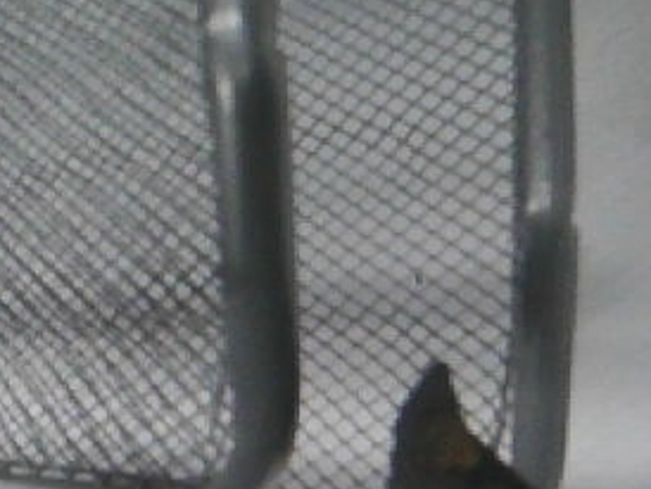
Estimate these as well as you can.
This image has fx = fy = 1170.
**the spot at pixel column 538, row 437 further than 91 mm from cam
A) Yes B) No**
A) Yes

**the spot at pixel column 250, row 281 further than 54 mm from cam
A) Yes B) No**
A) Yes

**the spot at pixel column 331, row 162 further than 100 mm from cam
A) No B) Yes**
B) Yes

